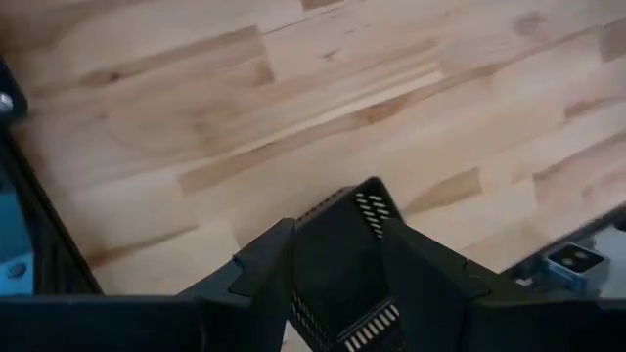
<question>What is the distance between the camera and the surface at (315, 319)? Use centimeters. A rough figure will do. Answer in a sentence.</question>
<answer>The surface at (315, 319) is at a depth of 29 cm.</answer>
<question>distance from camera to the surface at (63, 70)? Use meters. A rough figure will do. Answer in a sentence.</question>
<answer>The camera sees the surface at (63, 70) at a depth of 0.21 m.</answer>
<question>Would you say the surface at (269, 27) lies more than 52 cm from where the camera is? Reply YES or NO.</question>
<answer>NO</answer>
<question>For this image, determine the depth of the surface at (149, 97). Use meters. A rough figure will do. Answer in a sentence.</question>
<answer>From the lens, the surface at (149, 97) is about 0.22 m away.</answer>
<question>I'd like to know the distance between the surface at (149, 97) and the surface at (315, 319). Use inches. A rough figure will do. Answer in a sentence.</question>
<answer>Taking depth into account, the surface at (149, 97) and the surface at (315, 319) are 9 in apart.</answer>
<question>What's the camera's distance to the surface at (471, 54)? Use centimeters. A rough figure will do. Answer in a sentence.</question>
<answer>From where the picture was taken, the surface at (471, 54) is about 30 cm away.</answer>
